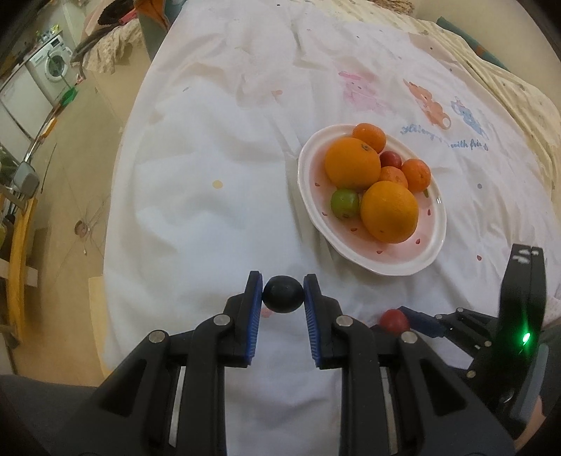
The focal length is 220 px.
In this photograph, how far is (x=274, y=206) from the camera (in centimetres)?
20.8

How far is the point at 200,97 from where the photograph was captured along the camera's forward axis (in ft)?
0.793

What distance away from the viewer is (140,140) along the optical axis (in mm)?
228

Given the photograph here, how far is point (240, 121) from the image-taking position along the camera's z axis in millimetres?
238

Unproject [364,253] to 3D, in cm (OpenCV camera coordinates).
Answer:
(8.3, 2.8, 20.5)

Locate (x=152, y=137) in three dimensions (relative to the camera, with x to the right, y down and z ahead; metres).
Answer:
(-0.163, -0.110, 0.221)

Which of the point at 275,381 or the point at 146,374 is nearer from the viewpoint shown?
the point at 146,374

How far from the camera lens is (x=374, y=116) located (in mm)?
291

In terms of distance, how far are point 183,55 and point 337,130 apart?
0.942ft

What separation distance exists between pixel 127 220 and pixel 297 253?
0.634ft

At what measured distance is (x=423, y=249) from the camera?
20.6 centimetres

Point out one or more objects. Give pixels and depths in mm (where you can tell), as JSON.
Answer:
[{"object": "small red fruit", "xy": [391, 159], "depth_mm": 237}, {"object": "small dark round fruit", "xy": [282, 293], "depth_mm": 111}, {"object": "green fruit", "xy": [345, 203], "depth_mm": 209}, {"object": "washing machine", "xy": [53, 66]}]

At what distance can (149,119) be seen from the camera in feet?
0.768

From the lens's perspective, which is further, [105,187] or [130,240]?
[105,187]

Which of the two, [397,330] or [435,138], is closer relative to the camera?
[397,330]

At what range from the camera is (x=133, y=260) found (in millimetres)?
183
